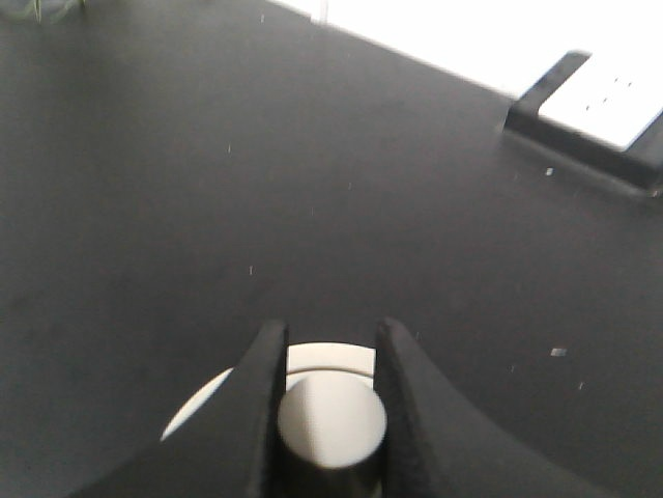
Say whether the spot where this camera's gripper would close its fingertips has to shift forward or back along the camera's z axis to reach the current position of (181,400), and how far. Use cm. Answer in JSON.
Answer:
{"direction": "forward", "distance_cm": 11.7}

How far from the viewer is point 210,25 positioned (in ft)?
2.443

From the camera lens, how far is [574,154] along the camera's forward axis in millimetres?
474

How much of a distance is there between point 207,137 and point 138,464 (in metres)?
0.421

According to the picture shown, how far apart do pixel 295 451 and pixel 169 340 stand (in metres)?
0.184

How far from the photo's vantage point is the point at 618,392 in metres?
0.264

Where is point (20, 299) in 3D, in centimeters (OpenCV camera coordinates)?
(-16.9, 3.7, 28.1)

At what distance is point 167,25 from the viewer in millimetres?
720

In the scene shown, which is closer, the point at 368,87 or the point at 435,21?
the point at 368,87

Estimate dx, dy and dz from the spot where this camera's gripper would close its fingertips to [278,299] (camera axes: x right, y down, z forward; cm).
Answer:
(-3.1, 0.9, 17.8)

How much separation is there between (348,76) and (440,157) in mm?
213

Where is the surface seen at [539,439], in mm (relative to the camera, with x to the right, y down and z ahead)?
(95, 95, 238)

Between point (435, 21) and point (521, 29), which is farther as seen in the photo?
point (435, 21)

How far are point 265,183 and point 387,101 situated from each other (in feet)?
0.750

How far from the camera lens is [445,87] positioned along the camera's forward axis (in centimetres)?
62.3

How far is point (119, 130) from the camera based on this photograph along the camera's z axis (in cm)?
45.6

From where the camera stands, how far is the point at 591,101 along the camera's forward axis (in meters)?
0.483

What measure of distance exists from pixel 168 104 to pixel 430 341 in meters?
0.367

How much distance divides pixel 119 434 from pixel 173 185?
0.210 m

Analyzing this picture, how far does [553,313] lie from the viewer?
308 millimetres

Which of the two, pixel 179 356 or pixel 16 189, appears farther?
pixel 16 189

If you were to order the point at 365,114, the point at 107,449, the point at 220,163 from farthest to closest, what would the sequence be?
the point at 365,114 → the point at 220,163 → the point at 107,449

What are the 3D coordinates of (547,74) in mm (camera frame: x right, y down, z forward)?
(224, -164, 539)

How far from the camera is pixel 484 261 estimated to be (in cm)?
34.5

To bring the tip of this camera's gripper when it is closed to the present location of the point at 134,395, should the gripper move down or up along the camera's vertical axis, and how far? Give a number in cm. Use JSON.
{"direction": "down", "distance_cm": 4.5}

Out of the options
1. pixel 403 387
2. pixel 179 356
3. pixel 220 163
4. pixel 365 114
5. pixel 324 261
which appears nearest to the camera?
pixel 403 387

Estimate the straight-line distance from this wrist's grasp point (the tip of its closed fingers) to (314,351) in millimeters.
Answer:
111
